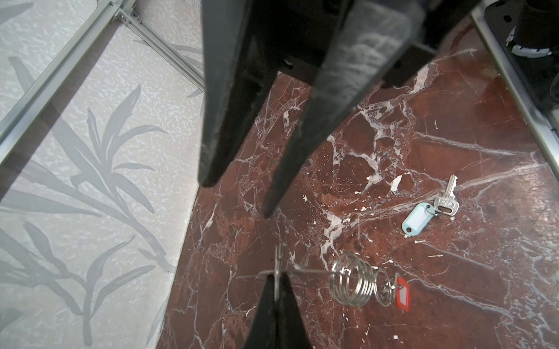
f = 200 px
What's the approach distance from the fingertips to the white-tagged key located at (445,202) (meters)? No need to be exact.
0.15 meters.

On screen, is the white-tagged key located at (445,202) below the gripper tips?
No.

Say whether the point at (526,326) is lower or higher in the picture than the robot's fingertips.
Lower.

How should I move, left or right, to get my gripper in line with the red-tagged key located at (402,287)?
Right.

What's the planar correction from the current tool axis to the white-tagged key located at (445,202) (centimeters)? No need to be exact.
Right: 22 centimeters, down: 6 centimeters.

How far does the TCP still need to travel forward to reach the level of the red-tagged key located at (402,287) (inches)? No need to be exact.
4 inches.

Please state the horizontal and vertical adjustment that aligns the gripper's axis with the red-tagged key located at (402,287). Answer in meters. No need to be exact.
Right: 0.16 meters, down: 0.15 meters.

